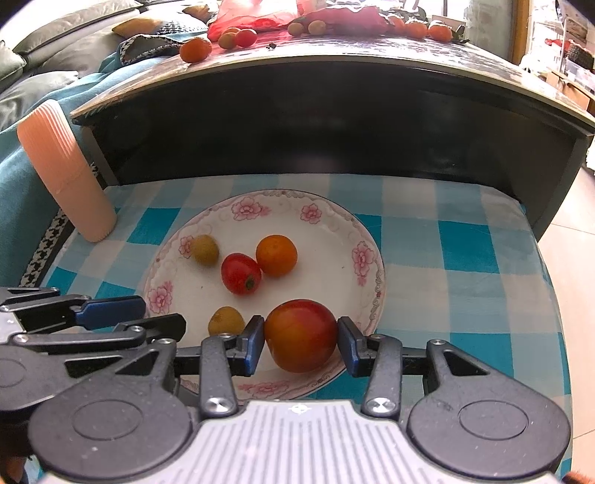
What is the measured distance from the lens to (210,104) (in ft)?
0.77

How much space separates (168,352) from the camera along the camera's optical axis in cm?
8.0

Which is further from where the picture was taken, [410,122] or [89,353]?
[410,122]

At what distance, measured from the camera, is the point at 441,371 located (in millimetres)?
68

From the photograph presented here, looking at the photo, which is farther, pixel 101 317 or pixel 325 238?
pixel 325 238

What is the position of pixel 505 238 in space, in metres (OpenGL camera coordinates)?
(0.202, 0.020, -0.215)

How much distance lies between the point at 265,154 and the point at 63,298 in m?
0.23

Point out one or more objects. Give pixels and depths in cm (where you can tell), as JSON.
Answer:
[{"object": "large red-orange fruit", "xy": [300, 335], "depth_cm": 12.5}, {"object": "dark table", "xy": [334, 75], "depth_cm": 19.2}, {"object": "orange fruit", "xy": [276, 255], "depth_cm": 20.6}, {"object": "red tomato", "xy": [241, 273], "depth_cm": 19.8}, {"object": "ribbed peach cup", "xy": [64, 167]}, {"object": "red bag", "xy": [260, 14]}]

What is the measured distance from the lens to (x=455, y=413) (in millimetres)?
50

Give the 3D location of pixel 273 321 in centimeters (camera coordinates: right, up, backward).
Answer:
(-1.2, -3.0, -13.2)

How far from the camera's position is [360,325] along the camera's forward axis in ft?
0.55

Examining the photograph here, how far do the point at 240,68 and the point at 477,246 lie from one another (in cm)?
26.5

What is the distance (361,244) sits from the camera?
0.20 m

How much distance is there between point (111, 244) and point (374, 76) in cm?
33.2

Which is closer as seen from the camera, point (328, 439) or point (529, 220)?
point (328, 439)

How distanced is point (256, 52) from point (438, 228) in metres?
0.25

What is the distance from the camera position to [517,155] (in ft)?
0.68

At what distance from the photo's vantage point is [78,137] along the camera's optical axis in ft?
0.93
